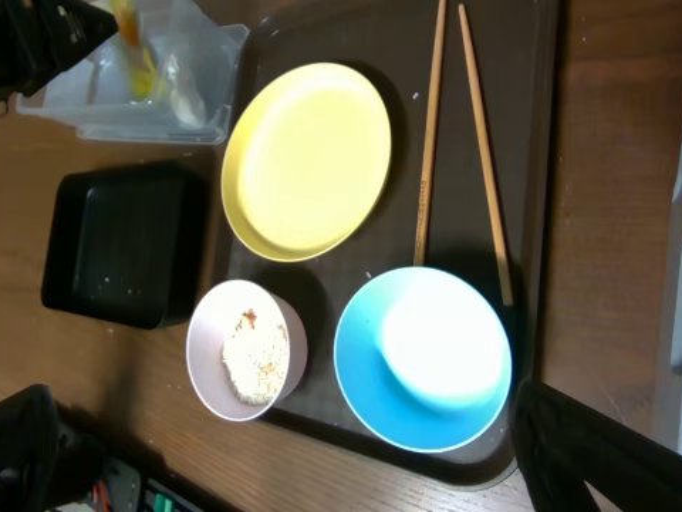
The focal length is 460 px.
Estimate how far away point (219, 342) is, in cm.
44.8
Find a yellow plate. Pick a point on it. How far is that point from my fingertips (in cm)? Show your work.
Where the fingertips would meet: at (274, 423), depth: about 9.5 cm
Yellow plate: at (306, 161), depth: about 43.7 cm
Forward = object depth - fingertip depth = 43.7 - 9.5 = 34.2 cm
Right of the fingertips: about 2.9 cm
Down from the fingertips: about -12.2 cm
Straight-line distance = sqrt(forward^2 + right^2 + down^2) = sqrt(34.2^2 + 2.9^2 + (-12.2)^2) = 36.4 cm
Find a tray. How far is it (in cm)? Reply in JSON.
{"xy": [370, 34], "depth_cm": 41.4}
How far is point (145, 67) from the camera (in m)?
0.478
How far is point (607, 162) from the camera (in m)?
0.294
